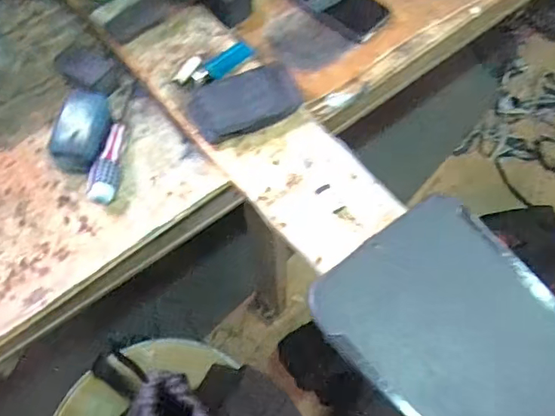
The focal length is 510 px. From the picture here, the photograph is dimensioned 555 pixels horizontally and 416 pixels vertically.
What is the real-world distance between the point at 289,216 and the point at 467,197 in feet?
3.320

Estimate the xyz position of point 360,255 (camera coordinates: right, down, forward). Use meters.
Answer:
(0.084, 0.049, 0.519)

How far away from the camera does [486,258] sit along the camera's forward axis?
1.659 feet

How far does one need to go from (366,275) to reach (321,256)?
1.97 inches

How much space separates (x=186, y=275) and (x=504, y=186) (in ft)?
3.162

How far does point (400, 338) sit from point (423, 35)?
424mm

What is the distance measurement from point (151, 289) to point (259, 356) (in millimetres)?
327

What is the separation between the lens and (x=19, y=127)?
617mm

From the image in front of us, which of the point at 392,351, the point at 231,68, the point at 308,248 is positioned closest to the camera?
the point at 392,351

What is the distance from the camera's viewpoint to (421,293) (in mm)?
500

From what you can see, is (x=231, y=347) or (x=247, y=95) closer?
(x=247, y=95)

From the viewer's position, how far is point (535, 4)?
1.853 meters

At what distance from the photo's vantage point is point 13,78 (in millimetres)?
646

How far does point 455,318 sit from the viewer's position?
49.4 centimetres

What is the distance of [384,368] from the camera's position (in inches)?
18.68

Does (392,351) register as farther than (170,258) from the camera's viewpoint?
No

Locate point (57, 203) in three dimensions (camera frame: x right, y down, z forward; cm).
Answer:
(-24.6, -0.5, 57.2)

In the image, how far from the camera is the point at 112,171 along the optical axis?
56.3 cm

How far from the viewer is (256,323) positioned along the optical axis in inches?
52.81

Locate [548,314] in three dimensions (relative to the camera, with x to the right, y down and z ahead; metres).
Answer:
(0.257, 0.101, 0.483)

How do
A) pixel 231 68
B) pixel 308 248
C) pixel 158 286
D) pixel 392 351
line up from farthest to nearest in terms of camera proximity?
pixel 158 286 → pixel 231 68 → pixel 308 248 → pixel 392 351

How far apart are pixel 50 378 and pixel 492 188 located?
129.2cm
